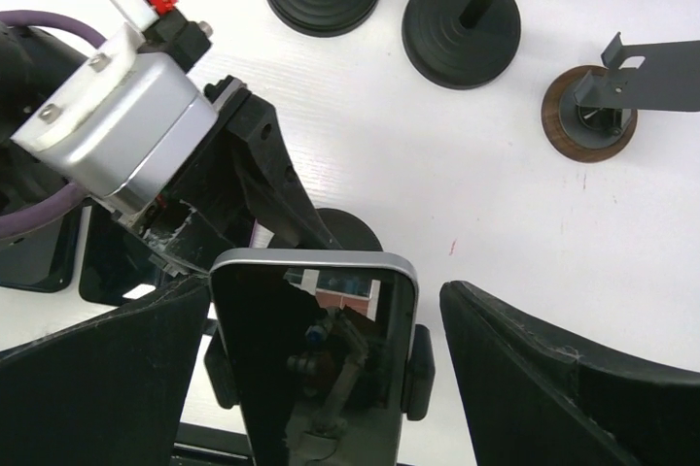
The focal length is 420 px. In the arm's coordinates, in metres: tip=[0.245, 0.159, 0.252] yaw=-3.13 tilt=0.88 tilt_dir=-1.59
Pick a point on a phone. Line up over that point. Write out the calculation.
Phone: pixel (317, 306)
Where the gripper would land: (317, 253)
Gap right in the image ≈ -0.002 m
Gap up in the image ≈ -0.007 m
Image right, in the arm's axes = (cos(yaw), sin(yaw)) = (cos(-3.13), sin(-3.13)) = (-1.000, -0.012)
Image up, in the arm's axes = (-sin(yaw), cos(yaw)) = (0.012, -1.000)
Move = gap right × image right + gap up × image up = -0.002 × (-1.000, -0.012) + (-0.007) × (0.012, -1.000) = (0.002, 0.007) m
Target = tip + move = (0.245, 0.159) + (0.002, 0.007) = (0.247, 0.166) m
Length of the move = √(0.002² + 0.007²) = 0.007 m
Already lined up (within 0.02 m)? 0.007 < 0.02, so yes
